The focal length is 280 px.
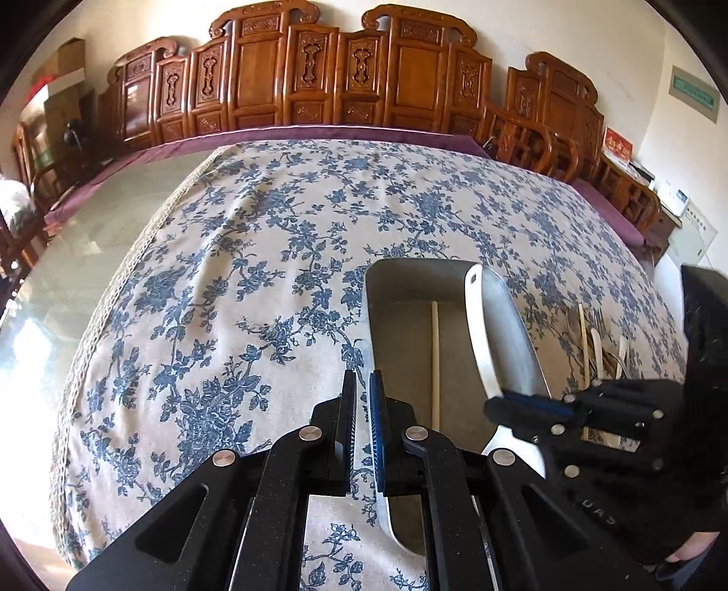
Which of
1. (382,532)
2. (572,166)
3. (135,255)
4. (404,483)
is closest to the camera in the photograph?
(404,483)

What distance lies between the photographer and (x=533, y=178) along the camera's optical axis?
575 millimetres

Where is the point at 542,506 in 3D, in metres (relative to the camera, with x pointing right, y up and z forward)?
(0.046, -0.050, 0.047)

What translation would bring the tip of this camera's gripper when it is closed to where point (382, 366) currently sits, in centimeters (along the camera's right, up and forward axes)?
(1.5, -1.1, 9.1)

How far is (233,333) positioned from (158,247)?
202mm

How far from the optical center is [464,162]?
1.803ft

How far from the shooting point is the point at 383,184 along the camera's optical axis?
0.420 m

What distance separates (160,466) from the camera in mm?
146

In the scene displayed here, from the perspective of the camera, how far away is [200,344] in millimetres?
217

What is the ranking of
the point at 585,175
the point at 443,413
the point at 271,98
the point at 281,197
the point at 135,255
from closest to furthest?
1. the point at 443,413
2. the point at 135,255
3. the point at 281,197
4. the point at 271,98
5. the point at 585,175

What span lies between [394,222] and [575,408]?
0.978ft

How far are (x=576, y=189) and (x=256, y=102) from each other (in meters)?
1.471

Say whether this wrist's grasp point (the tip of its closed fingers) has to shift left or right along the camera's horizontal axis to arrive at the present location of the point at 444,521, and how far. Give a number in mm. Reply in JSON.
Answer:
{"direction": "right", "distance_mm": 18}

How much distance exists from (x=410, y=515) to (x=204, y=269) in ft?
0.978

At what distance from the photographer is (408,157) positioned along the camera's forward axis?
52.1cm

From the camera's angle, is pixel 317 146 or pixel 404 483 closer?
pixel 404 483

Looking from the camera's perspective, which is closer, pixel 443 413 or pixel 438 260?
pixel 443 413

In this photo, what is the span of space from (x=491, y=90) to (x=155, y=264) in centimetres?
149.2

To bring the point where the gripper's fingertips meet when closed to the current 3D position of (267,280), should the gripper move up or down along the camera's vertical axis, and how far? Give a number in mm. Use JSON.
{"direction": "up", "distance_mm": 64}

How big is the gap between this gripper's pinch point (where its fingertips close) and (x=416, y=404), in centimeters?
9.1

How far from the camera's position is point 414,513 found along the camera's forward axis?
0.148 meters

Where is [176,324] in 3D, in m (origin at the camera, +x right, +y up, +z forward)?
(-0.179, -0.014, 0.224)

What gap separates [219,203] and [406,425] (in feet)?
1.341

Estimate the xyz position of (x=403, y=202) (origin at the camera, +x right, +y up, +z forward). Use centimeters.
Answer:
(5.8, 15.6, 38.8)

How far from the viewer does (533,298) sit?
291 mm

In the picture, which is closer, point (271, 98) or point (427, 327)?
point (427, 327)

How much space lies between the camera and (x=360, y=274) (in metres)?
0.287
